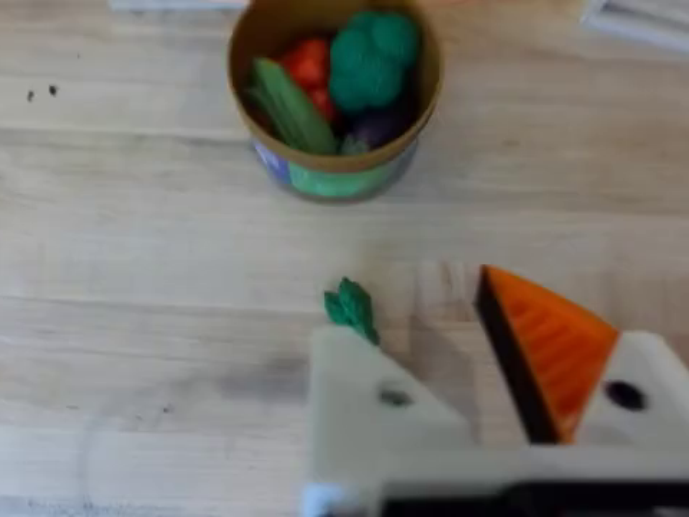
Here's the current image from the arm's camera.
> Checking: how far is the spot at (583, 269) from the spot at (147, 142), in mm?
363 millimetres
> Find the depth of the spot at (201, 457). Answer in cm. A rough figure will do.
37 centimetres
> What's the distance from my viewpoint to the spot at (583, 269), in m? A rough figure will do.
0.41 metres
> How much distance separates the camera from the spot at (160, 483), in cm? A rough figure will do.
36 centimetres
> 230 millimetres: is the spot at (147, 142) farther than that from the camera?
yes
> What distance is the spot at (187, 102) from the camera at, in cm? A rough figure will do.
44 centimetres
